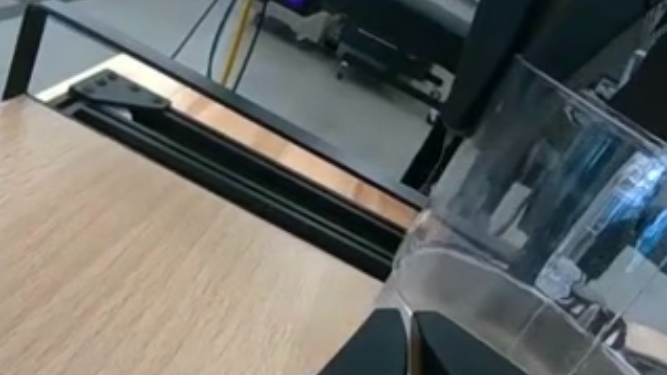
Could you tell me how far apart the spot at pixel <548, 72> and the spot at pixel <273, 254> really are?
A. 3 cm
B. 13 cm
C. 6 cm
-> B
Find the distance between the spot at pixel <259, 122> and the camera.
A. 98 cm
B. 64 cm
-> B
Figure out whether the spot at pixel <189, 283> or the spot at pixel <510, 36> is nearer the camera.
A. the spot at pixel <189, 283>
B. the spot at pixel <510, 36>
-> B
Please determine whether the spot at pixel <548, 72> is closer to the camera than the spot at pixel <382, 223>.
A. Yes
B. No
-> A
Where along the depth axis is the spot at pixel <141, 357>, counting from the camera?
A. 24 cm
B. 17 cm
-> B
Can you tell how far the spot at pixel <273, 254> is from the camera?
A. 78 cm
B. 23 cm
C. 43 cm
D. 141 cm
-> B
